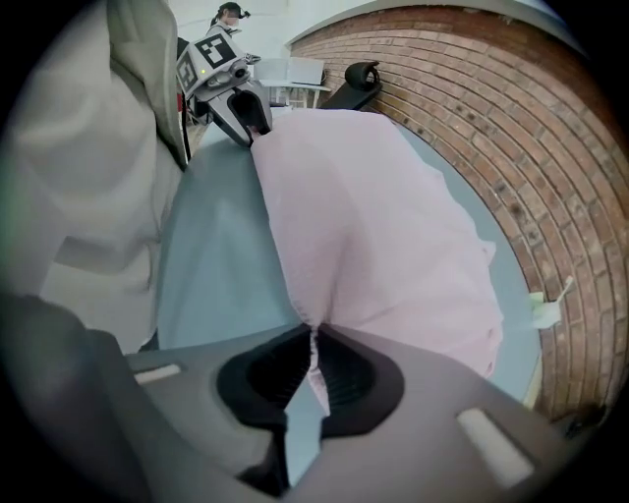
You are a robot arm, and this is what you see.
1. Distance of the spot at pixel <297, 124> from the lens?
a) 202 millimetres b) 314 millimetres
a
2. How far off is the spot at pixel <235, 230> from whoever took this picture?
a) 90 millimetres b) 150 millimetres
b
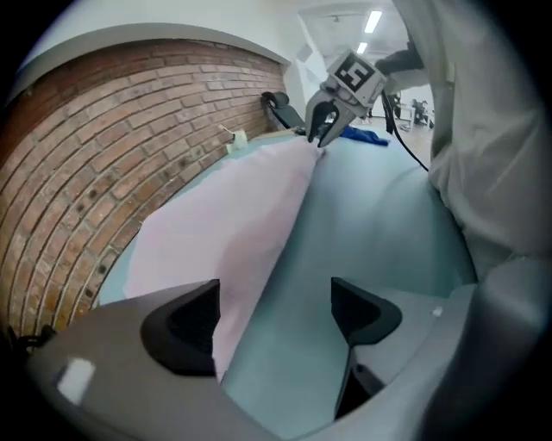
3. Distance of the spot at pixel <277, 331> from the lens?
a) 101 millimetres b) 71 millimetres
a
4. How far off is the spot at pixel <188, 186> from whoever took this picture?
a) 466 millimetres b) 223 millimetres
a
